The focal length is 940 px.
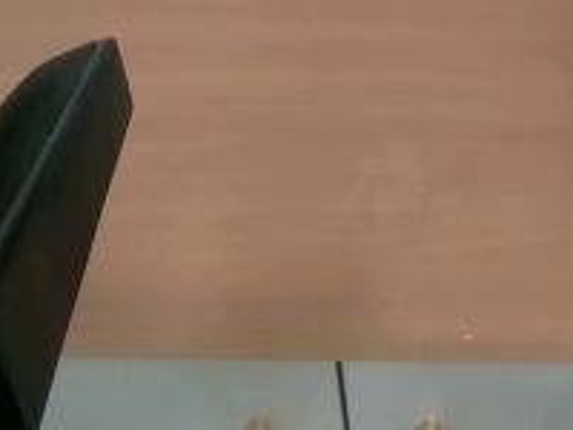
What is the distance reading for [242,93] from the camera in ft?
1.498

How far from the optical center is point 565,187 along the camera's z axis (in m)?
0.393

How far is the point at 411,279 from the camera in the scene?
0.368 m

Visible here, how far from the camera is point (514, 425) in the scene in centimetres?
40.5

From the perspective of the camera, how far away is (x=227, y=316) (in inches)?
14.46

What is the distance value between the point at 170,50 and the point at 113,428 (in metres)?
0.189

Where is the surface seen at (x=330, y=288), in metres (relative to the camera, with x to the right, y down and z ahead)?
(0.019, 0.028, 0.370)

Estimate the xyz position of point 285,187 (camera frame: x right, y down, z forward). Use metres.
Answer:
(0.001, -0.013, 0.409)

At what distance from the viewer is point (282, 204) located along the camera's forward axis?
15.86 inches

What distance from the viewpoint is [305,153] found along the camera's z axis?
1.391ft

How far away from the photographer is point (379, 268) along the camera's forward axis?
37.4cm

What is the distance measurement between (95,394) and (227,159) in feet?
0.371

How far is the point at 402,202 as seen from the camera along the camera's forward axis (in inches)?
15.65

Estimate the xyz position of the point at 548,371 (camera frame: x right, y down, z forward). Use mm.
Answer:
(106, 62, 369)
